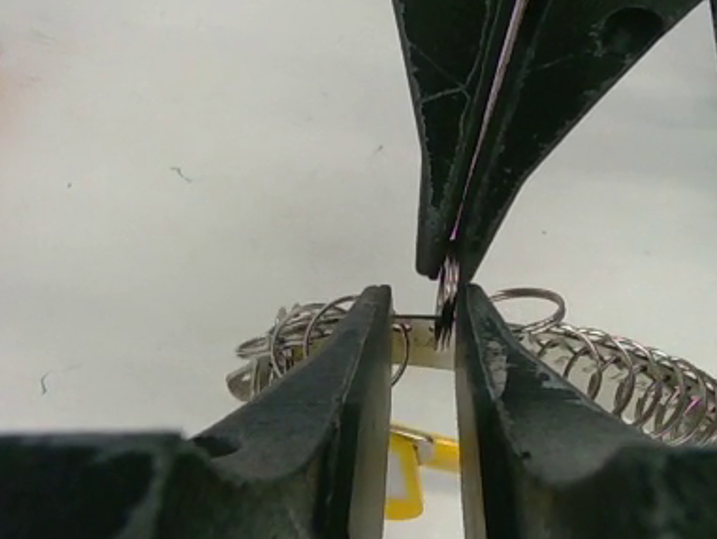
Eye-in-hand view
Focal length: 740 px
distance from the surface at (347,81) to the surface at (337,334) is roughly 37.4 cm
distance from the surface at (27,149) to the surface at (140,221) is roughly 9.4 cm
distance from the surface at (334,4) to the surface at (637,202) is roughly 27.1 cm
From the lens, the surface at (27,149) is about 42.9 cm away.
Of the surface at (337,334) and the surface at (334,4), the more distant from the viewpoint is the surface at (334,4).
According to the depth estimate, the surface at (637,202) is 39.1 cm from the camera.
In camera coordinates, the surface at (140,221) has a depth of 39.0 cm.
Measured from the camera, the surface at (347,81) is 46.6 cm away.
